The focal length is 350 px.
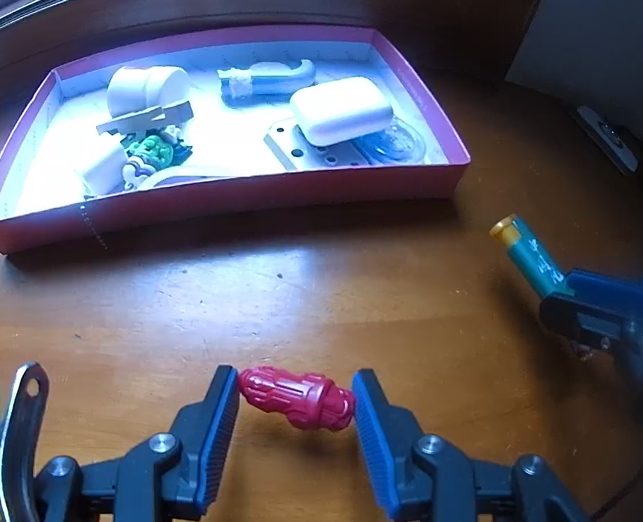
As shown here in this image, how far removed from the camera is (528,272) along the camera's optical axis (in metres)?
0.14

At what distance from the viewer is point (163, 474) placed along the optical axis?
6.3 centimetres

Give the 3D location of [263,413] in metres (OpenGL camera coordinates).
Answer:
(-0.022, -0.061, -0.129)

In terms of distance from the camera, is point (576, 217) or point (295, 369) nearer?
point (295, 369)

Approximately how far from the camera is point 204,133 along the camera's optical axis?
0.20m

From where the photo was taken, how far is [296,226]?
176 millimetres

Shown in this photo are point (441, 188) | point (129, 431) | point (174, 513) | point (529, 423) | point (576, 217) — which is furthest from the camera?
point (576, 217)

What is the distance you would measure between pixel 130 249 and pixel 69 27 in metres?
0.23

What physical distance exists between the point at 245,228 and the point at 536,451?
0.19 metres

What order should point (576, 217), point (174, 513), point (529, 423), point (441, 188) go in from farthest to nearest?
1. point (576, 217)
2. point (441, 188)
3. point (529, 423)
4. point (174, 513)

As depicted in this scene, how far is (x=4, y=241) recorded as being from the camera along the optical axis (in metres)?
0.14

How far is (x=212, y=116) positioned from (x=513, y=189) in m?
0.21

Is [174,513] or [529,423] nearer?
[174,513]

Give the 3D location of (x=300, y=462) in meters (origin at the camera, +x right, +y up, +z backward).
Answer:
(-0.007, -0.078, -0.121)

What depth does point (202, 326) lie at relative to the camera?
144 mm

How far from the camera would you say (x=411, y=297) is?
16.4cm

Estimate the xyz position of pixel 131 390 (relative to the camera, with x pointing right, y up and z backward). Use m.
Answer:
(-0.080, -0.054, -0.125)

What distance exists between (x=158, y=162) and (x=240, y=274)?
7.8 centimetres

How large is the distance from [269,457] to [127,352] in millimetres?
76

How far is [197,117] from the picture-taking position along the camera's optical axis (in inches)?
8.29

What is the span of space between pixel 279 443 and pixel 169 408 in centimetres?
4.7

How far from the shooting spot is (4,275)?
0.14 metres

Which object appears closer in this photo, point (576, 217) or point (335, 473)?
point (335, 473)
